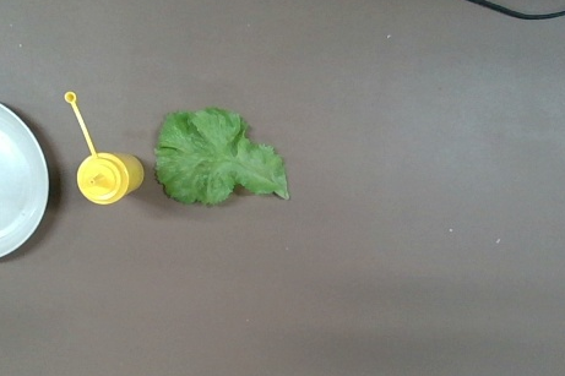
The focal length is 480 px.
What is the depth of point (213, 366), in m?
0.620
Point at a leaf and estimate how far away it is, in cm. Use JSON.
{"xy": [207, 154], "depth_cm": 56.6}
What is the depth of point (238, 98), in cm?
56.7
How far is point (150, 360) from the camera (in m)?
0.617
